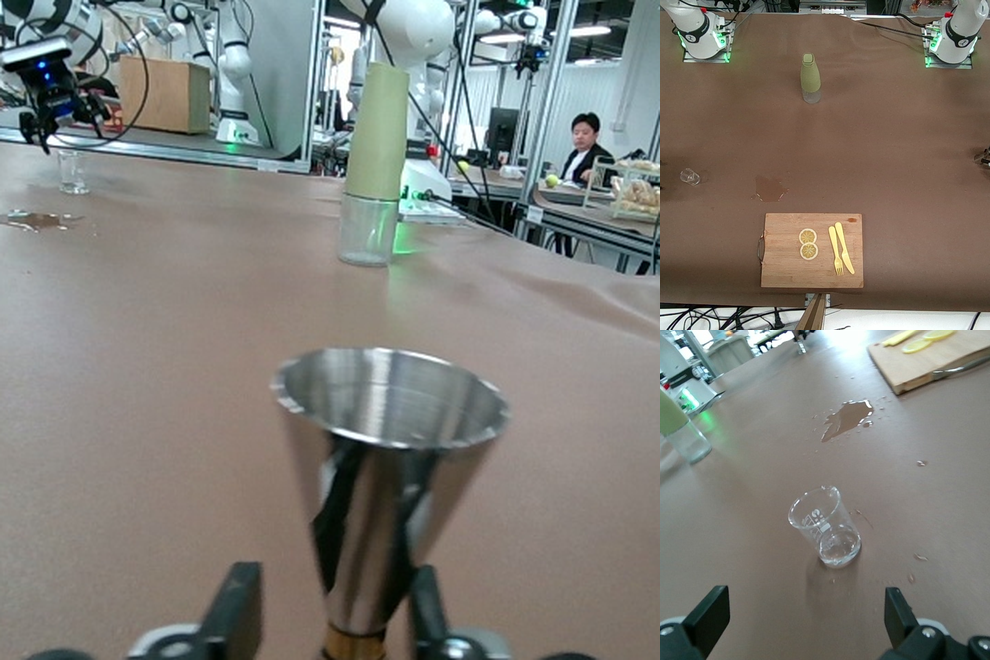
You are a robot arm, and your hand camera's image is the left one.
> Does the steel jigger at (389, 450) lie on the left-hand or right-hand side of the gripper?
Right.
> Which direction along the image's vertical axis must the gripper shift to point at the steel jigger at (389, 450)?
Up.
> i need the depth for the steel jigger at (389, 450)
About 4.0 in.
